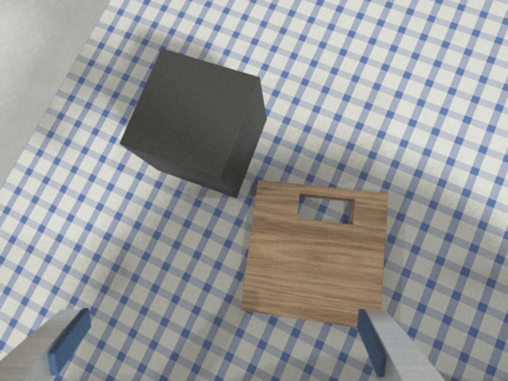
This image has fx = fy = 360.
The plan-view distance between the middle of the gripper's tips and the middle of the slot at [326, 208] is 6.0 centimeters.
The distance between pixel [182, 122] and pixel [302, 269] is 9.6 centimeters.
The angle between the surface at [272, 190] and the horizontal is 0 degrees.
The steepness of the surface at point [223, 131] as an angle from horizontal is 0 degrees.
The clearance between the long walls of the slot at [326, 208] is 1.4 centimeters.
